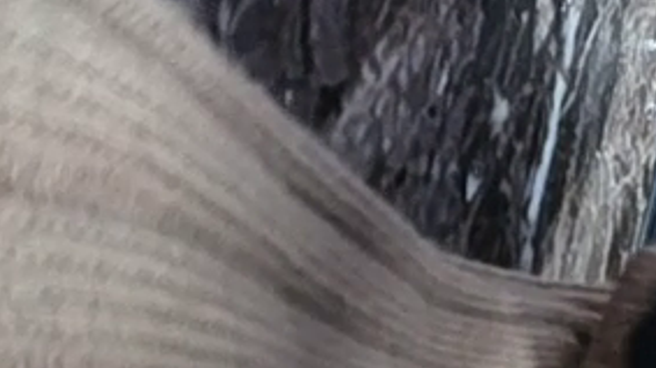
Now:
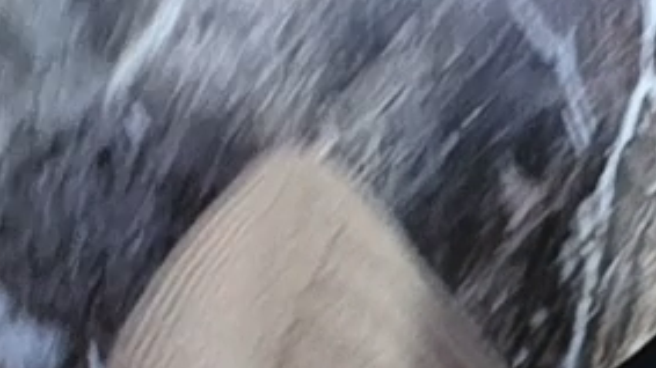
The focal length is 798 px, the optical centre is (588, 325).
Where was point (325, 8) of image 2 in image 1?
out of view
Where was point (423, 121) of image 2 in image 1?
out of view
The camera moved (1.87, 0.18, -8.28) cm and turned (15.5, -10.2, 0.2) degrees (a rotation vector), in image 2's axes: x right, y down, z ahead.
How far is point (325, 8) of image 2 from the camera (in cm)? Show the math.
In image 1: out of view, so can't triangulate
Depth ≈ 11.6 cm
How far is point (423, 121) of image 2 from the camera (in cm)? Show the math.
In image 1: out of view, so can't triangulate
Depth ≈ 14.1 cm
